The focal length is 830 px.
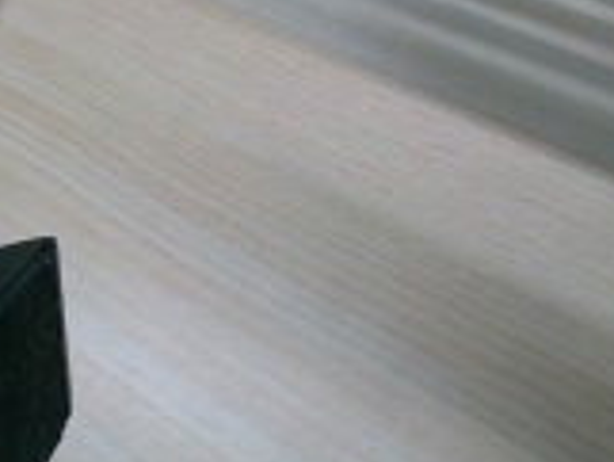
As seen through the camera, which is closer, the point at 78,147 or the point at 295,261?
the point at 295,261

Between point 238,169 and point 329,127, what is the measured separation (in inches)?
0.84

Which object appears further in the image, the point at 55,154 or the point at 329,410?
the point at 55,154

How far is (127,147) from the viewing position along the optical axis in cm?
18.4

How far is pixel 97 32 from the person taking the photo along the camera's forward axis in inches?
7.64

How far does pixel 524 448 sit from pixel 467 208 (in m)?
0.044

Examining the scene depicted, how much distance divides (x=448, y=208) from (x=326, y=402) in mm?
43

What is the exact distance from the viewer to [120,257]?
0.587ft

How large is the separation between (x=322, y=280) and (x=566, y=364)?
4.8cm

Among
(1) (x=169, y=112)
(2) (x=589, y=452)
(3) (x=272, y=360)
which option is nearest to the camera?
(2) (x=589, y=452)

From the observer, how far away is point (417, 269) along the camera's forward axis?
6.11 inches

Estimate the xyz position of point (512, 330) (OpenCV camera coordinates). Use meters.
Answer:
(0.036, 0.018, 0.147)

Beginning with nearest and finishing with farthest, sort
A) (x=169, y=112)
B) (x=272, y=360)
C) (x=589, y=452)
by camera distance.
(x=589, y=452) < (x=272, y=360) < (x=169, y=112)

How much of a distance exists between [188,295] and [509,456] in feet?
0.231

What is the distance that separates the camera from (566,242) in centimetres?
14.7

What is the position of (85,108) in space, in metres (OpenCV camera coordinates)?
(-0.051, -0.028, 0.190)

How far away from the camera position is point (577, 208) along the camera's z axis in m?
0.147

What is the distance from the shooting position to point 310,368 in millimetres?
159

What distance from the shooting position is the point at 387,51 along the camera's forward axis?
6.56 inches

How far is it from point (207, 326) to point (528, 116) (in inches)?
2.94

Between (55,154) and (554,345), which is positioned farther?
(55,154)

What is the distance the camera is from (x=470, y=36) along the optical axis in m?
0.161

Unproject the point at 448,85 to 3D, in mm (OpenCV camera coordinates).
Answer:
(27, -28, 161)
